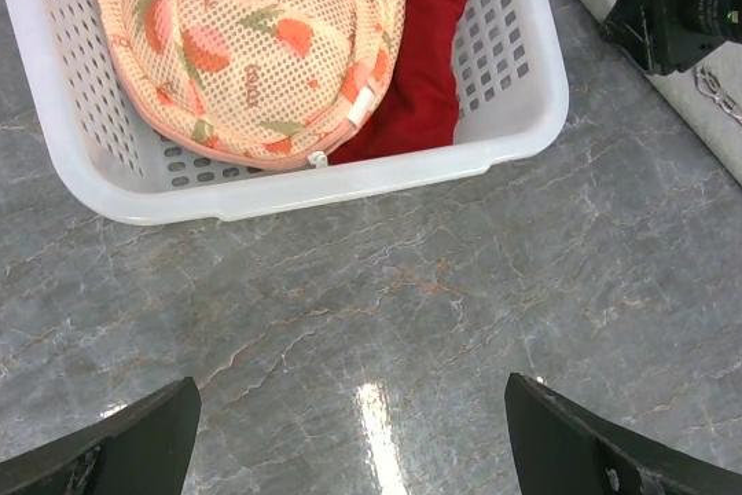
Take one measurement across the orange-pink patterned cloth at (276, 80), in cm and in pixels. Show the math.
Real span ≈ 15.6 cm
Endpoints: (121, 80), (389, 80)
Apparent span = 389 - 121 = 268 px
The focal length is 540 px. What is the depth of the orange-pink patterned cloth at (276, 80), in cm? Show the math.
Depth = focal length × real span / apparent span = 540 × 15.6 / 268 = 31.4 cm
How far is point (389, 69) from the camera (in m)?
0.33
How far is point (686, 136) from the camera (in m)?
0.46
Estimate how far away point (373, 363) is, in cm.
36.4
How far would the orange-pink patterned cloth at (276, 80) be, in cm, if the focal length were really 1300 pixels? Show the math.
Depth = focal length × real span / apparent span = 1300 × 15.6 / 268 = 75.7 cm
